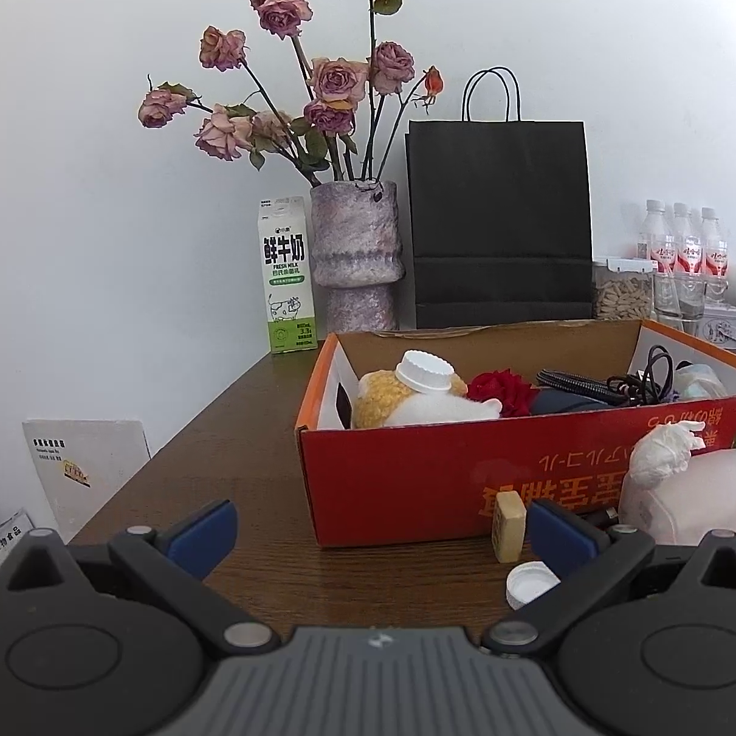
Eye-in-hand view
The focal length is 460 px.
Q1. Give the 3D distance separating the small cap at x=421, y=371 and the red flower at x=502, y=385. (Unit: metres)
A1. About 0.064 m.

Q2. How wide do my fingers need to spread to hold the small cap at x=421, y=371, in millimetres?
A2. About 39 mm.

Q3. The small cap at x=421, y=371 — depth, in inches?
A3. About 12.0 in.

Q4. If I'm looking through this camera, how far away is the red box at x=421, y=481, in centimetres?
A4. About 21.8 cm.

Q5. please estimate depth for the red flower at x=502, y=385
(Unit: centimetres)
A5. About 32.1 cm.

